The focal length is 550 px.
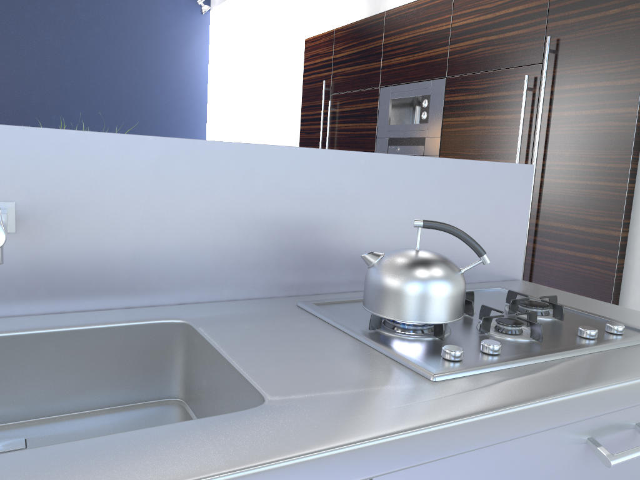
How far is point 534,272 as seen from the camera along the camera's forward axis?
10.6ft

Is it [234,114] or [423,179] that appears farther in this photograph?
[234,114]

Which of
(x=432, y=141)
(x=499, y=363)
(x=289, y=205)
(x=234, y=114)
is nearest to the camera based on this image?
(x=499, y=363)

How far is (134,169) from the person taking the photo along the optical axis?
1.23 metres

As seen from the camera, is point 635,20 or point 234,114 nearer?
point 635,20

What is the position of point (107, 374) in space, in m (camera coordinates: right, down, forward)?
(-0.44, 0.28, 1.16)

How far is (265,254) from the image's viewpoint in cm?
141

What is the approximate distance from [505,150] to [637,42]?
0.91 meters

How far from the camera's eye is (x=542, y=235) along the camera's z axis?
3.18 m

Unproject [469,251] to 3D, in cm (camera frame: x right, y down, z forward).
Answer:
(48, 4, 176)

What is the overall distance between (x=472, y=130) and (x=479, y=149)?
5.7 inches

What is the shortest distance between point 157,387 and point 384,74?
377 cm

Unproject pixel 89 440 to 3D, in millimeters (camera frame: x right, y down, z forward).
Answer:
(-283, 247, 681)

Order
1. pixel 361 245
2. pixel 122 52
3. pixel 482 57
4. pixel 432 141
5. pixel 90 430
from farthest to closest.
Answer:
pixel 122 52, pixel 432 141, pixel 482 57, pixel 361 245, pixel 90 430

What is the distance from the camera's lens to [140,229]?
49.3 inches

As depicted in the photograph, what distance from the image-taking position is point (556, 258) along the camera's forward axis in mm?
3101

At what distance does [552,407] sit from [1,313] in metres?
1.07

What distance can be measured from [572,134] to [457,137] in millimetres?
884

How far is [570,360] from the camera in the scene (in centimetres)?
108

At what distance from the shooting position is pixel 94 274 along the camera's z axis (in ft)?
4.00

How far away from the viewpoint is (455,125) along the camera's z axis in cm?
378

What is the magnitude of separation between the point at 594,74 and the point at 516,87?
511 mm
